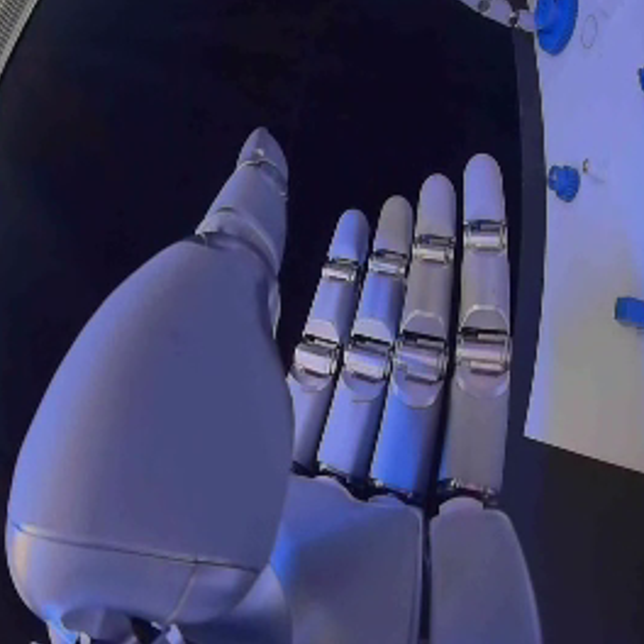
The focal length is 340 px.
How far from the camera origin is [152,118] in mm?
614

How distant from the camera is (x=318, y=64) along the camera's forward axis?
24.39 inches

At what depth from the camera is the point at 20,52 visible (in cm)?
64.6

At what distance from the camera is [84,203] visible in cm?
60.0

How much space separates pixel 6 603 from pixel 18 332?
62.3 cm

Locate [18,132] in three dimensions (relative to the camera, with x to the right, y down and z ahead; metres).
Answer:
(-0.860, -0.434, 0.621)

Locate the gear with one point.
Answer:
[554, 18]

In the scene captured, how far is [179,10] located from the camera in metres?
0.64

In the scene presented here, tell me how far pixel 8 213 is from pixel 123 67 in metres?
0.46

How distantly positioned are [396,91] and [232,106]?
0.34 metres

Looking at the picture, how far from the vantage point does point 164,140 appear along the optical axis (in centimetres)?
60.8

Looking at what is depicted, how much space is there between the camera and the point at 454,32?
62.9cm

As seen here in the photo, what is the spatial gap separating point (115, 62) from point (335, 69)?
0.57m

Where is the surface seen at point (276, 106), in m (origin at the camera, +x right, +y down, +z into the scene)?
(-0.081, -0.348, 0.610)

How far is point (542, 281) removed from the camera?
0.843ft
